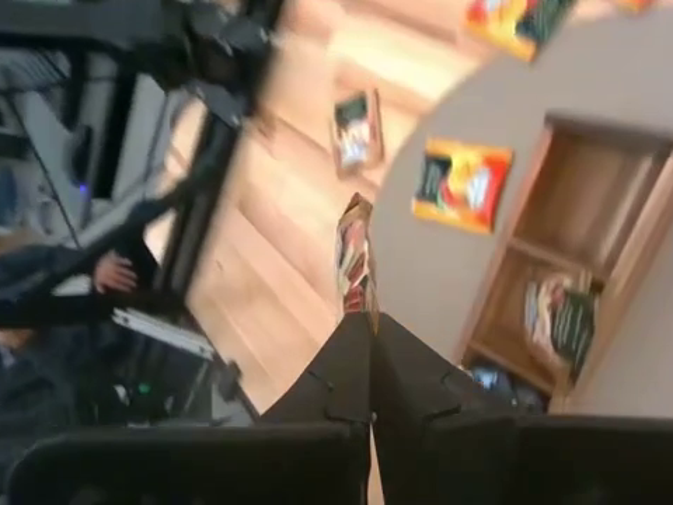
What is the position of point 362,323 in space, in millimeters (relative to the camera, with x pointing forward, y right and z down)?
(97, 5, 15)

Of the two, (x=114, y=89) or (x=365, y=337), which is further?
(x=114, y=89)

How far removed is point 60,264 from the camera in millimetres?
561

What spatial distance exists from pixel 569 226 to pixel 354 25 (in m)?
0.301

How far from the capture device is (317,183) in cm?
50.7

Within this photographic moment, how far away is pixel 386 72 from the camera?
44.0 centimetres

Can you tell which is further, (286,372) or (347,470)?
(286,372)

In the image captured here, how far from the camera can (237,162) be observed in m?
0.617

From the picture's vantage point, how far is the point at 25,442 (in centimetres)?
73.2

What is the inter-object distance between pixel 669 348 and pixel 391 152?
26.5cm

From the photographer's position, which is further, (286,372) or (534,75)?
(286,372)

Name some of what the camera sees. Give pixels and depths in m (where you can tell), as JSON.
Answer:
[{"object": "sachet", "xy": [355, 305], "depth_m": 0.109}, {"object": "tray", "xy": [630, 230]}]

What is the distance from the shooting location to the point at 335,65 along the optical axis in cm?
48.7

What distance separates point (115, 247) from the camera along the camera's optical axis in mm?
582

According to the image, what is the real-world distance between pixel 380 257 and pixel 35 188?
4.412 meters

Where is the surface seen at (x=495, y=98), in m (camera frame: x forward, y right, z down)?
(0.363, 0.126, -0.121)

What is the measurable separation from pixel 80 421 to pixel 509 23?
81.4cm

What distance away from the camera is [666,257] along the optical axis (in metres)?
0.285
